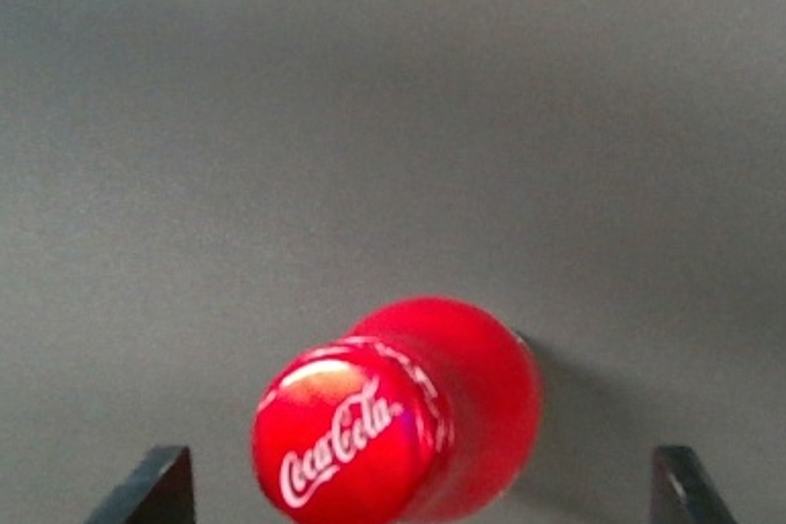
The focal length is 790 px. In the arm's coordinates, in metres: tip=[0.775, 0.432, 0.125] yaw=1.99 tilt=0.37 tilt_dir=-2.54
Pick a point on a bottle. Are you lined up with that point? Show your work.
Bottle: at (402, 423)
Where the gripper would land: (414, 460)
Error right in the image ≈ 0.004 m
Error up in the image ≈ 0.010 m
Image right, in the arm's axes = (cos(yaw), sin(yaw)) = (cos(1.99), sin(1.99)) = (-0.407, 0.913)
Image up, in the arm's axes = (-sin(yaw), cos(yaw)) = (-0.913, -0.407)
Move = error right × image right + error up × image up = 0.004 × (-0.407, 0.913) + 0.010 × (-0.913, -0.407) = (-0.011, 0.000) m
Goal = tip + move = (0.775, 0.432) + (-0.011, 0.000) = (0.764, 0.432) m
Distance to move = √((-0.011)² + 0.000²) = 0.011 m
Lined up (within 0.02 m)? 0.011 < 0.02, so yes
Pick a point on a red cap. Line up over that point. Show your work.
Red cap: at (353, 423)
Where the gripper would land: (414, 460)
Error right in the image ≈ -0.002 m
Error up in the image ≈ 0.010 m
Image right, in the arm's axes = (cos(yaw), sin(yaw)) = (cos(1.99), sin(1.99)) = (-0.407, 0.913)
Image up, in the arm's axes = (-sin(yaw), cos(yaw)) = (-0.913, -0.407)
Move = error right × image right + error up × image up = -0.002 × (-0.407, 0.913) + 0.010 × (-0.913, -0.407) = (-0.008, -0.006) m
Goal = tip + move = (0.775, 0.432) + (-0.008, -0.006) = (0.767, 0.426) m
Distance to move = √((-0.008)² + (-0.006)²) = 0.010 m
Lined up before the move (within 0.02 m)? 0.010 < 0.02, so yes
